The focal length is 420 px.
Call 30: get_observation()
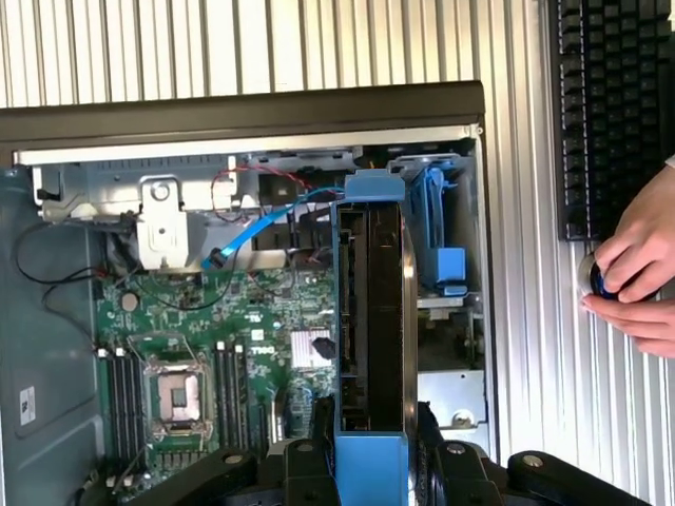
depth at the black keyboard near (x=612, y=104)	17.9 in
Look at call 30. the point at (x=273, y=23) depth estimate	19.5 in
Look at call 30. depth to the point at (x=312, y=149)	12.9 in
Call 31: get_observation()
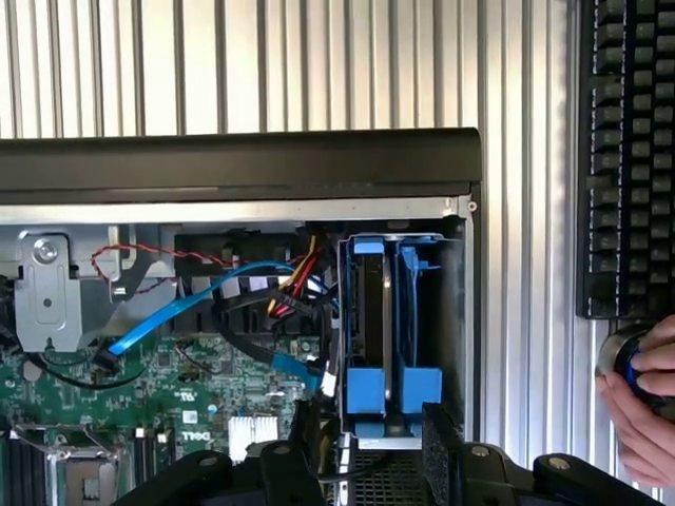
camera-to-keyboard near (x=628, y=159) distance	13.6 in
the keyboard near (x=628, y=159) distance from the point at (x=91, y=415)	20.9 in
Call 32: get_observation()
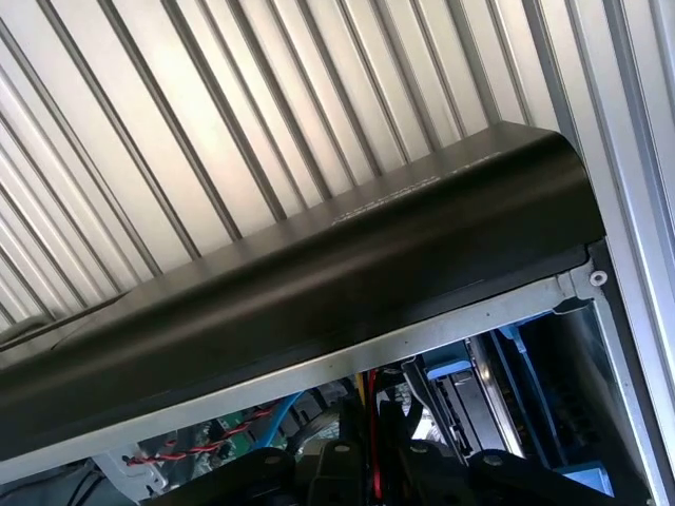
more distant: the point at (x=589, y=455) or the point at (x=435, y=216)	the point at (x=589, y=455)
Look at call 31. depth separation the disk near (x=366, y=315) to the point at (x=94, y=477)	5.7 in
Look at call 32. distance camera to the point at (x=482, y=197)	4.8 in
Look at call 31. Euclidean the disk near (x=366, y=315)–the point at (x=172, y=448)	10.2 in
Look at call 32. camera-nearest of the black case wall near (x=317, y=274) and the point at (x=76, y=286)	the black case wall near (x=317, y=274)
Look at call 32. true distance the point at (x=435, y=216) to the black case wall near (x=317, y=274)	1.7 in
